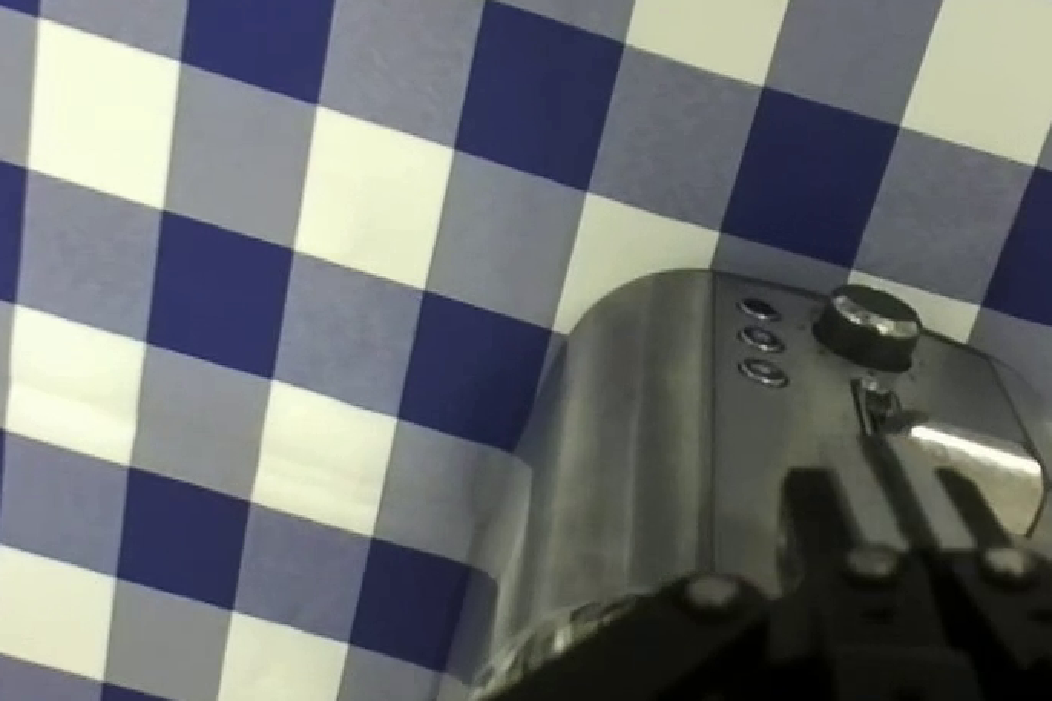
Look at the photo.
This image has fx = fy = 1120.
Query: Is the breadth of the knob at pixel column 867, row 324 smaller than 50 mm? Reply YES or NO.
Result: YES
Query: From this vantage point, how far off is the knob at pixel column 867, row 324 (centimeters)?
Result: The depth is 27.4 cm.
